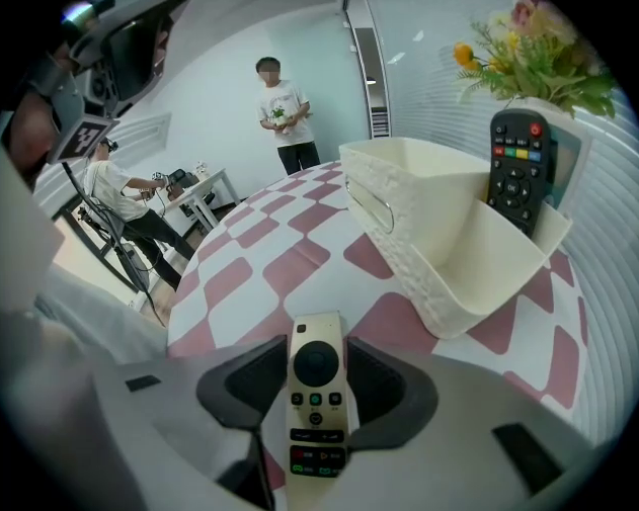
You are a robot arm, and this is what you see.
Measured from the camera, the farther of the storage box at pixel (441, 260) and the point at (403, 207) is the storage box at pixel (441, 260).
Measured in 3D, the distance from the point at (424, 230) to the matt pink-and-white checked cloth at pixel (267, 239) is 0.230 metres.
Looking through the camera, the matt pink-and-white checked cloth at pixel (267, 239) is about 0.258 metres away.
Looking at the point at (257, 330) and the point at (424, 230), the one further back is the point at (257, 330).
